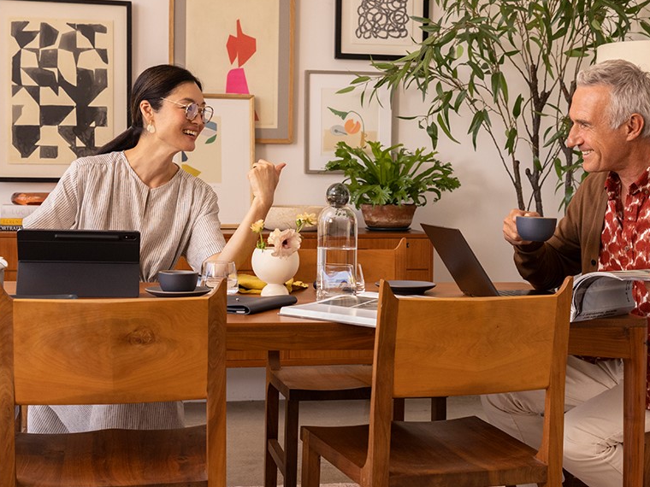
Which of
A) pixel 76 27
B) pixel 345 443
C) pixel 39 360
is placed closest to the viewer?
pixel 39 360

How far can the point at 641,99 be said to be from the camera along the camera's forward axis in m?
2.44

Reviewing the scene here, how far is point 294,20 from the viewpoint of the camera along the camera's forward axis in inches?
179

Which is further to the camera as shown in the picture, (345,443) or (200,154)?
(200,154)

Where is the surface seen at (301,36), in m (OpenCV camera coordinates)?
(-0.12, -1.02, 4.59)

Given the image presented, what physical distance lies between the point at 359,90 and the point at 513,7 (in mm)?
913

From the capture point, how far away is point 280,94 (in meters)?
4.56

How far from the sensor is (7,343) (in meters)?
1.63

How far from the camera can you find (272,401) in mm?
2908

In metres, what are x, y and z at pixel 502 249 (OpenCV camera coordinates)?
(0.92, 0.03, 4.80)

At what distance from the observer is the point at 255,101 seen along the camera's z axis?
4548mm

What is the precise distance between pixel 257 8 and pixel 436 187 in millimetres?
1243

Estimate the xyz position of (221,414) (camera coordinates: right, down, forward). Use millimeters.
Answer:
(-192, 320, 1742)

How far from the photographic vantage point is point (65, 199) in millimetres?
2742

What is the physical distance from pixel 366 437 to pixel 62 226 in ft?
3.92

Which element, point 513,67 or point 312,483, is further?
point 513,67

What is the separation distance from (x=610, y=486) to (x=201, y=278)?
43.9 inches

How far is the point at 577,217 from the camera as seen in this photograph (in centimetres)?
272

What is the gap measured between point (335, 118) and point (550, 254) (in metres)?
2.11

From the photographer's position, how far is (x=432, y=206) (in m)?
4.73

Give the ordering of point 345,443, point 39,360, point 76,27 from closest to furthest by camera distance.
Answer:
point 39,360 < point 345,443 < point 76,27

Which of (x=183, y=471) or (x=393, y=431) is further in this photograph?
(x=393, y=431)

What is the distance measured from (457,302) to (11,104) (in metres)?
3.22
